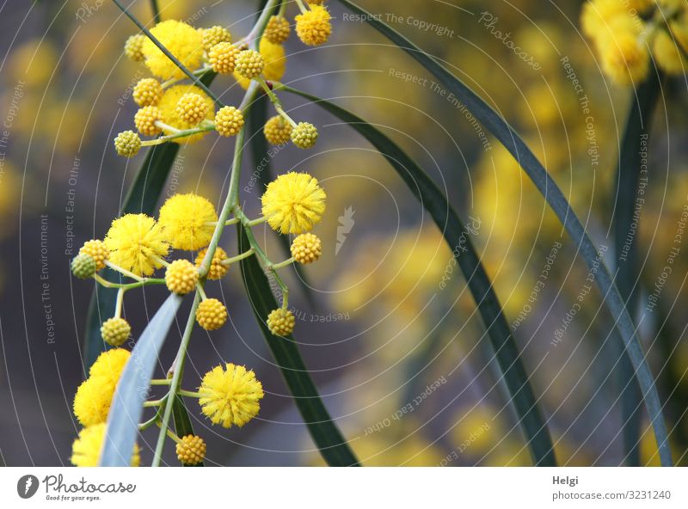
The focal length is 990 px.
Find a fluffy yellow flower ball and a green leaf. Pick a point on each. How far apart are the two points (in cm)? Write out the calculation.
Fluffy yellow flower ball: at (100, 387), depth ≈ 17.0 cm
Green leaf: at (629, 251), depth ≈ 22.5 cm
Gap across the image ≈ 11.0 cm
Depth gap = 22.5 − 17.0 = 5.5 cm
Distance = √(gap across the image² + depth gap²) = √(11.0² + 5.5²) = 12.3 cm
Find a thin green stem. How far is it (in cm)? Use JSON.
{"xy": [175, 381], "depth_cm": 16.2}
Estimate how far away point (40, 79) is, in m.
0.22
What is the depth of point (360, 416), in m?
0.24
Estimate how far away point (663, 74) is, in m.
0.21
